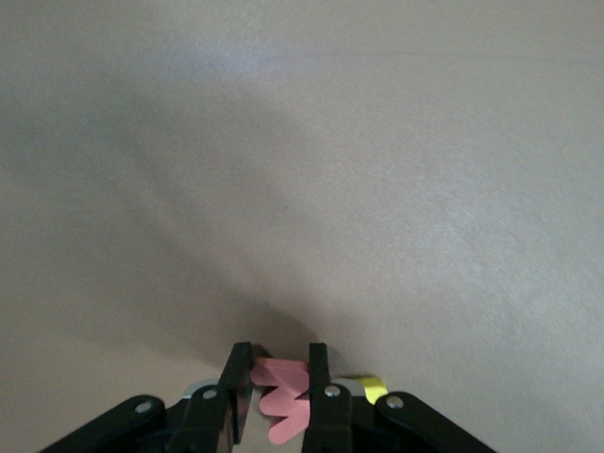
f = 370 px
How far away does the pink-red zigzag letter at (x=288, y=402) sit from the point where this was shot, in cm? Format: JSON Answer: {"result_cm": 15.8}
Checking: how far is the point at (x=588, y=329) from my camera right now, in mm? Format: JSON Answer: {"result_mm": 158}
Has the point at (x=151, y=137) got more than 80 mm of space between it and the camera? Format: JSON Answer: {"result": true}
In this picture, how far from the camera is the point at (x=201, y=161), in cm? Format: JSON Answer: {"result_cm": 15.5}
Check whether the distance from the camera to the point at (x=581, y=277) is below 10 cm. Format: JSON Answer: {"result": false}
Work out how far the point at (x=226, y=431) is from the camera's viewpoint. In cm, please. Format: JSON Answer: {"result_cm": 10.5}
